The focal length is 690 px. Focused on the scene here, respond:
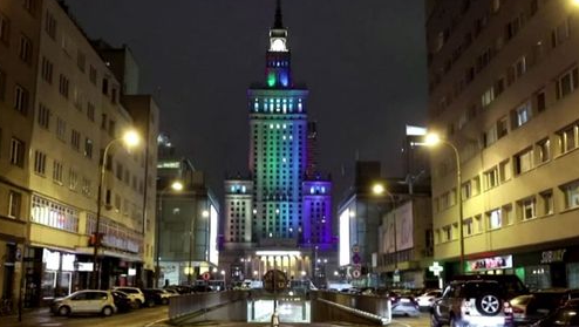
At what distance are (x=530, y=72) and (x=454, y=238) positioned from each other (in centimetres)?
2353

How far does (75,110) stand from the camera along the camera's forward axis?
54627 millimetres

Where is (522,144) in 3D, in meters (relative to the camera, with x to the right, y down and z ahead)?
(15.82, -1.27, 47.14)

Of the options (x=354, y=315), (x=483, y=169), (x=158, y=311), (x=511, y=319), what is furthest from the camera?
(x=483, y=169)

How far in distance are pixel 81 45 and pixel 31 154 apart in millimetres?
15690

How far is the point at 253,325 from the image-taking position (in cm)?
3269

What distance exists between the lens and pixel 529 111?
46.1 metres

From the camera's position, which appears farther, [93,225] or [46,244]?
[93,225]

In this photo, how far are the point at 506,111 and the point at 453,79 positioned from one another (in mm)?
17368

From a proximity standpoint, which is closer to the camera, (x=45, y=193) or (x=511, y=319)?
(x=511, y=319)

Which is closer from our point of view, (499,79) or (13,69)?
(13,69)

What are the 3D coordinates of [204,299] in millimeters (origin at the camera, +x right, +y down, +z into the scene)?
(-5522, 8834, 44628)

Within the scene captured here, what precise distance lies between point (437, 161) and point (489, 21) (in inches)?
780

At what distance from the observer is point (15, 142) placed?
41792mm

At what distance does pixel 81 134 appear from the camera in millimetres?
56143

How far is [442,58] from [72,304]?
154ft

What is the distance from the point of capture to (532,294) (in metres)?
26.6

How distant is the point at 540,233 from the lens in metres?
43.6

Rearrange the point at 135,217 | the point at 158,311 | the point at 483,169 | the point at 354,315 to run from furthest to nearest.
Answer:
the point at 135,217, the point at 483,169, the point at 158,311, the point at 354,315

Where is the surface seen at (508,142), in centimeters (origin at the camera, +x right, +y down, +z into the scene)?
(1582, -152, 5017)

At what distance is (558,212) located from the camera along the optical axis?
4082 cm

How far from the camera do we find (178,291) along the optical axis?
66.9m

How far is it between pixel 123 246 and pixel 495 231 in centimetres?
3636
